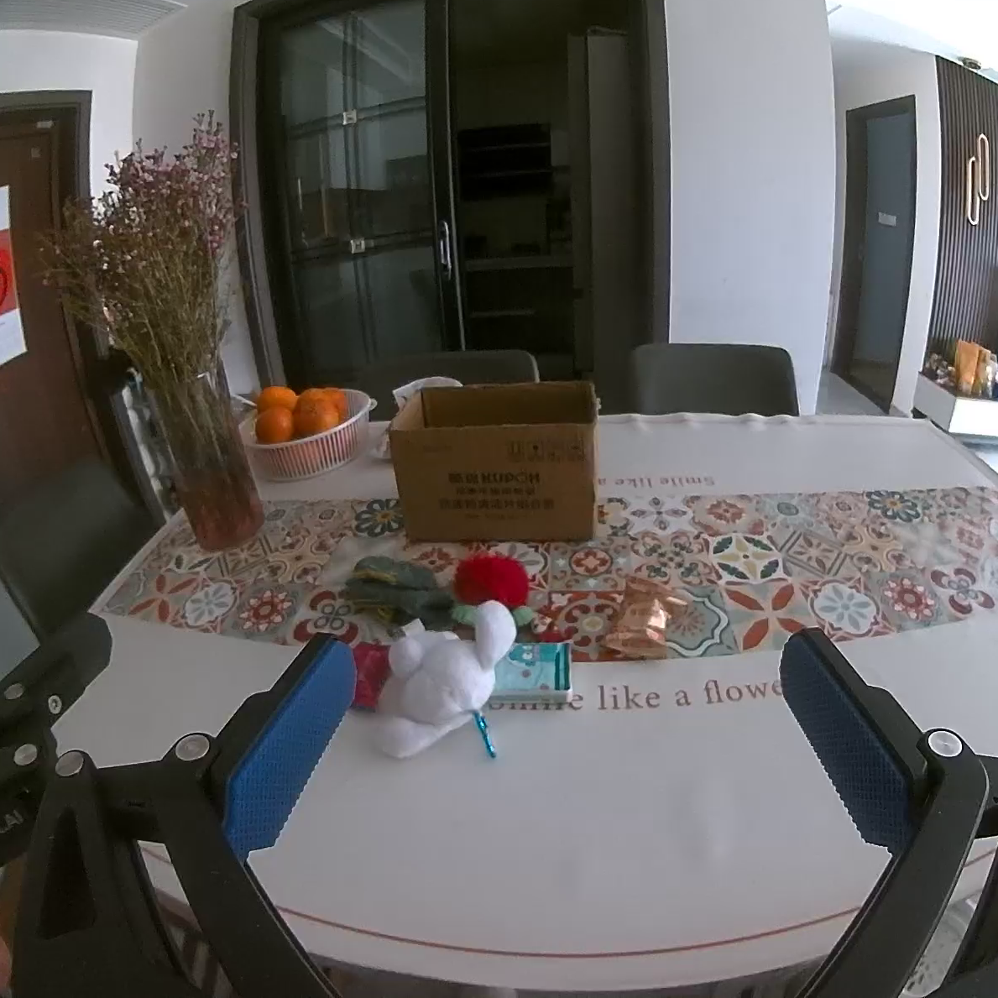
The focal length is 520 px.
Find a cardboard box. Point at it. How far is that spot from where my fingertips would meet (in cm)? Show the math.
Where the fingertips would meet: at (570, 627), depth ≈ 12.9 cm
Cardboard box: at (491, 462), depth ≈ 56.4 cm
Forward = object depth − fingertip depth = 56.4 − 12.9 = 43.5 cm
Right of the fingertips ≈ -8.3 cm
Down from the fingertips ≈ -6.1 cm
Distance = √(forward² + right² + down²) = √(43.5² + (-8.3)² + (-6.1)²) = 44.7 cm
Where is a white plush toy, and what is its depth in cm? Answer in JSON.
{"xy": [440, 685], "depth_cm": 36.5}
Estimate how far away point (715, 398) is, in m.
1.00
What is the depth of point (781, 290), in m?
1.60
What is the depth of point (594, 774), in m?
0.35
